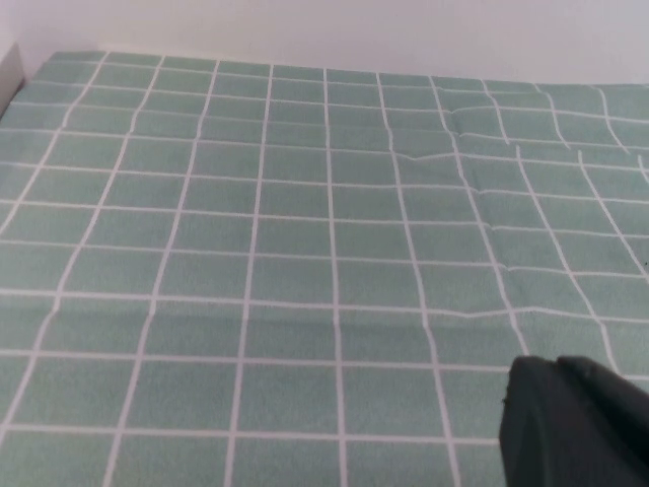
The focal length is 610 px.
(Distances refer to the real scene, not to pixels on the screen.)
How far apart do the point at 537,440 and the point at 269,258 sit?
297 mm

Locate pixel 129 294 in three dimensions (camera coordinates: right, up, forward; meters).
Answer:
(-0.107, -0.024, 0.348)

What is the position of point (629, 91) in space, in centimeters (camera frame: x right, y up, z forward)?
(31.2, 16.2, 62.4)

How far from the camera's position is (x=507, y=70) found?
2.052 feet

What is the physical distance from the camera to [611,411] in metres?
0.09

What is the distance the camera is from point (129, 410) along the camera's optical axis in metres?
0.29

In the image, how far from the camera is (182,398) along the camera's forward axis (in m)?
0.29

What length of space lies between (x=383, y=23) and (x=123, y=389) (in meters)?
0.44

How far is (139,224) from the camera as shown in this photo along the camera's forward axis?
1.312 feet

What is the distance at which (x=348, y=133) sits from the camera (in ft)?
1.71

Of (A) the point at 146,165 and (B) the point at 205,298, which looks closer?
(B) the point at 205,298

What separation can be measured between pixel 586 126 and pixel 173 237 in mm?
387

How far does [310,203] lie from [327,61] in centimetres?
24.5

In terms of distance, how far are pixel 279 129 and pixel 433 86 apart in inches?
7.11

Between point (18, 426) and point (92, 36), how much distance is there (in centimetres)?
44.0

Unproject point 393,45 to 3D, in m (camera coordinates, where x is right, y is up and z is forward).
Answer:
(0.074, 0.204, 0.609)

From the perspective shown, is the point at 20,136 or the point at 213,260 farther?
the point at 20,136

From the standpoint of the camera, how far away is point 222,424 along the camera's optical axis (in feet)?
0.93

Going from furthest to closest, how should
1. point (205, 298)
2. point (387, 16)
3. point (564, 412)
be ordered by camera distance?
point (387, 16) > point (205, 298) > point (564, 412)

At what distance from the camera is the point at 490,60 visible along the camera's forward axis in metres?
0.62

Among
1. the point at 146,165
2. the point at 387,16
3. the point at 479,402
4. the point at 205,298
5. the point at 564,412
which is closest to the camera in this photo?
the point at 564,412

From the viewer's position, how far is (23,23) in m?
0.59

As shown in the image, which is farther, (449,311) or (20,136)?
(20,136)
